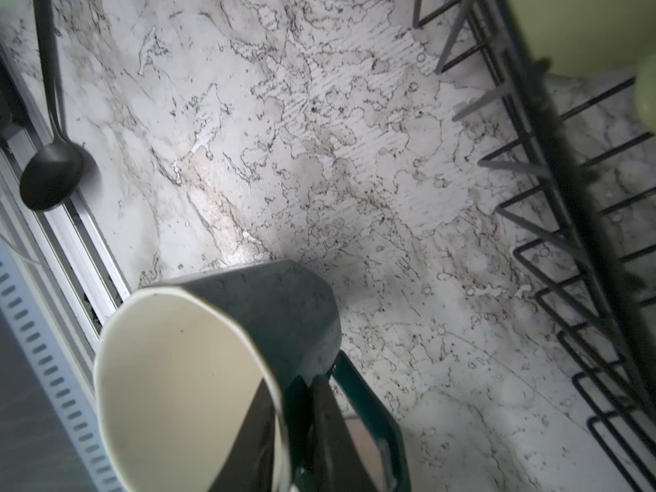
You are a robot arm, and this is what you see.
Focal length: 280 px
Is the pale yellow-green mug at (607, 28) at a distance of less than 9 centimetres from the tips of the gripper fingers? (yes/no) no
